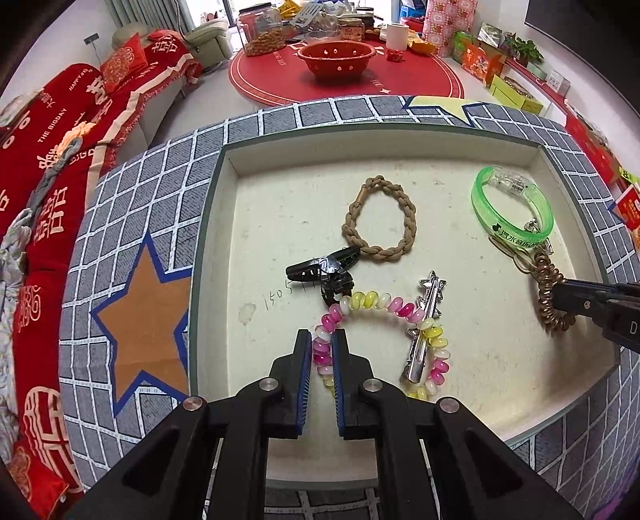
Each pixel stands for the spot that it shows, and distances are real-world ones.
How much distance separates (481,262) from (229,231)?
172 millimetres

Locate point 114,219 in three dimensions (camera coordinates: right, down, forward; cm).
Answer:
(-22.8, -5.9, 19.4)

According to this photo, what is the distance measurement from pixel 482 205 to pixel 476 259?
40mm

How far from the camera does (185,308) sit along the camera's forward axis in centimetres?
15.0

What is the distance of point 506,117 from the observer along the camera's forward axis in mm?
203

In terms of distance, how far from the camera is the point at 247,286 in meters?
0.148

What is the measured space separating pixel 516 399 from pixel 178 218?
285 mm

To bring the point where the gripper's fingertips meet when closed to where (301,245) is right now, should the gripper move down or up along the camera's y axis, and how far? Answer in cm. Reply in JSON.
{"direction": "up", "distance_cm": 5.3}

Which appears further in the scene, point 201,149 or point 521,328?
point 201,149

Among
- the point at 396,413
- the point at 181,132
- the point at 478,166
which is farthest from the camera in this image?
the point at 181,132

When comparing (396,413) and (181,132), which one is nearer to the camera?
(396,413)

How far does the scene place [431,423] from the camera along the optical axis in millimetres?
61

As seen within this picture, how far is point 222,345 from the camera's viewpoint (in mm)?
132

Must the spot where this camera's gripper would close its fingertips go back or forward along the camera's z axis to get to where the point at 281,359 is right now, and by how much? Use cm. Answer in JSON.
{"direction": "back", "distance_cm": 3.5}

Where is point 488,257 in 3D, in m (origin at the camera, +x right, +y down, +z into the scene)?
(0.111, -0.011, 0.140)

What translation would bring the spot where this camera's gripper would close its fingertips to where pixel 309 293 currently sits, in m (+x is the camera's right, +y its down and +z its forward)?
(-0.008, -0.023, 0.012)

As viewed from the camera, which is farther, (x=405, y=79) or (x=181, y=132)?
(x=181, y=132)

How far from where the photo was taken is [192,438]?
1.93 inches

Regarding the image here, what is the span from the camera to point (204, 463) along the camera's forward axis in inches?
1.95

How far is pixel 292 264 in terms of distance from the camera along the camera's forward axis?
15.0cm

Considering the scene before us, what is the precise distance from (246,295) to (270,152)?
106 mm

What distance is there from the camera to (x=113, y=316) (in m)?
0.153

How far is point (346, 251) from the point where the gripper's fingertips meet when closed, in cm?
5.0

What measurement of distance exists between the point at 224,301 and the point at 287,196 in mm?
84

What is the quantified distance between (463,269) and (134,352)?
241 millimetres

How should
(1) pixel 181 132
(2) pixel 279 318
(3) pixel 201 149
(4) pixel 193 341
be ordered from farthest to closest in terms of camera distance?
(1) pixel 181 132, (3) pixel 201 149, (2) pixel 279 318, (4) pixel 193 341

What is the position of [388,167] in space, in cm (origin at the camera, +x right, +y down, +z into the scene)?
(5.0, -8.1, 17.1)
